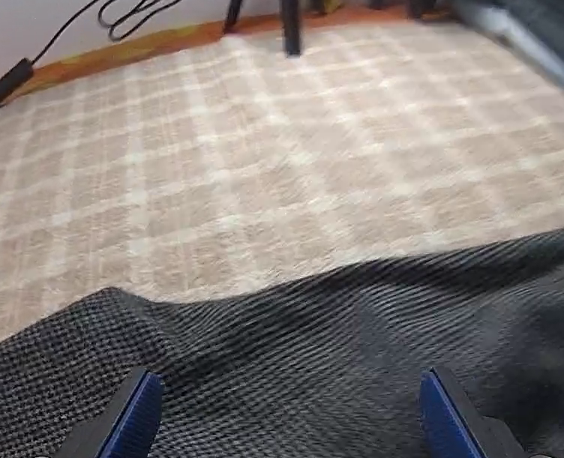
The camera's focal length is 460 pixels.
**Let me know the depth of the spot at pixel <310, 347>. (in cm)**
16.2 cm.

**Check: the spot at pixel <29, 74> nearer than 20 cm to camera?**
No.

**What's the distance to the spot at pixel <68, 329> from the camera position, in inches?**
6.2 in.

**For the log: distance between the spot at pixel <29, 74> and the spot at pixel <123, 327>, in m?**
0.324 m.

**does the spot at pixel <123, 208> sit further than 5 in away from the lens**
Yes.

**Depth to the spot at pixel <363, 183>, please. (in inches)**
9.9 in.

